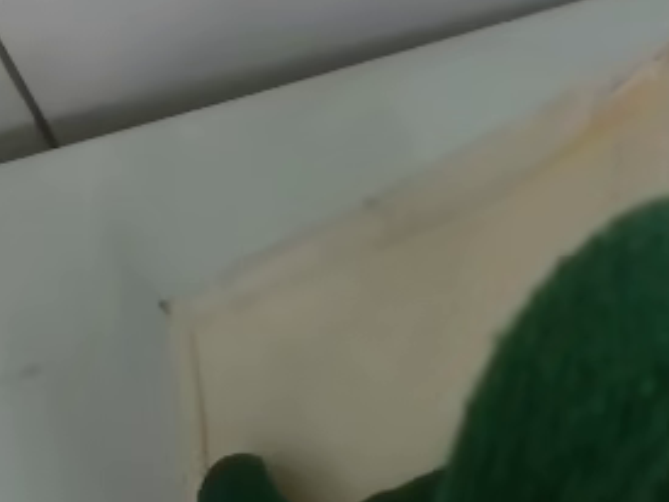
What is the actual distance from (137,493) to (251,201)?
107 mm

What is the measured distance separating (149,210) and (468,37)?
0.419 feet

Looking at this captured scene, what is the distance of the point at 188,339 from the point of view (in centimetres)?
48.3

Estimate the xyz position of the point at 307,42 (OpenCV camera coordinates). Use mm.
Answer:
(-9, -71, 520)

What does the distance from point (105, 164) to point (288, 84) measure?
0.07m

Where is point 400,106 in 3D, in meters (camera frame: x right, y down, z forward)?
(0.023, -0.051, 0.525)

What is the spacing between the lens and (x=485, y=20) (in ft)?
1.77

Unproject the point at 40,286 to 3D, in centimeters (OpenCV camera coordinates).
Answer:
(-9.9, 1.2, 50.8)

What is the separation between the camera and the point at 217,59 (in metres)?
0.51

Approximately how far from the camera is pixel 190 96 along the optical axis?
0.53 meters

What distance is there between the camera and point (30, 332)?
1.651 ft

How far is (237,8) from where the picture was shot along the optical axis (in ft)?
1.60

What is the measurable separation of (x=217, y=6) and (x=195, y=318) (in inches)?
3.91

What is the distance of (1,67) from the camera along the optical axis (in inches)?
18.95

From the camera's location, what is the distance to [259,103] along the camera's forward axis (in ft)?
1.73

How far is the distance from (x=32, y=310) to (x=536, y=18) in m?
0.20

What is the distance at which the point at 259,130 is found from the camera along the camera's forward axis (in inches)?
20.62
